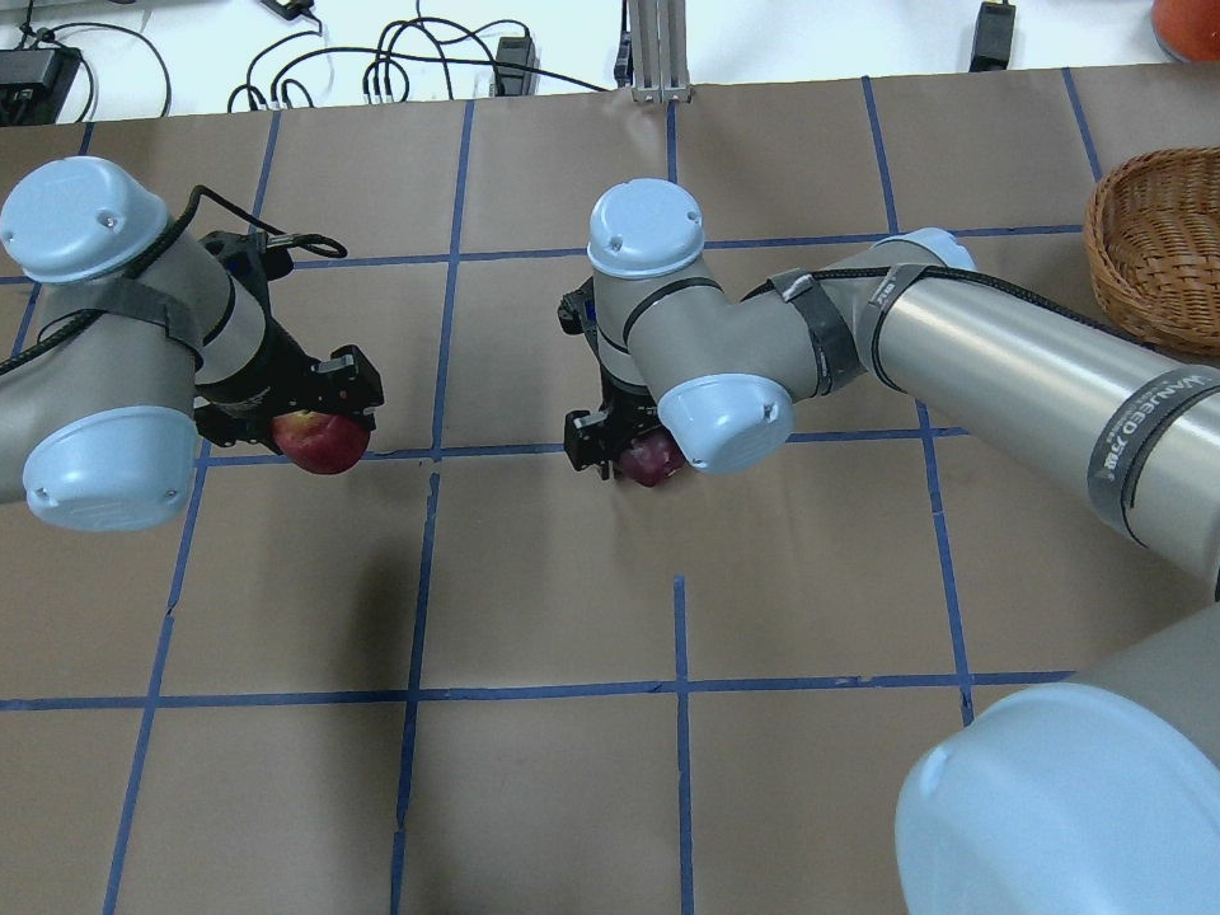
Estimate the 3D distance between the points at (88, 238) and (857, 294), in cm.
42.9
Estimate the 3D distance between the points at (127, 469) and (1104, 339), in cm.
47.3
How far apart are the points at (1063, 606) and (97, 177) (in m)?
0.792
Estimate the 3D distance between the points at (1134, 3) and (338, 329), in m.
1.126
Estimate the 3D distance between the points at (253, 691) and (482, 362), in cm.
38.5
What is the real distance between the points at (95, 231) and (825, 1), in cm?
106.6
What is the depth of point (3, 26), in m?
1.312
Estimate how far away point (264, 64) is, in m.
1.229
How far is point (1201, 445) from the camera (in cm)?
33.8
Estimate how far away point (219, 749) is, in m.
0.787
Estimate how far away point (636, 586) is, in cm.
82.8
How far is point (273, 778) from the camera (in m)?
0.773
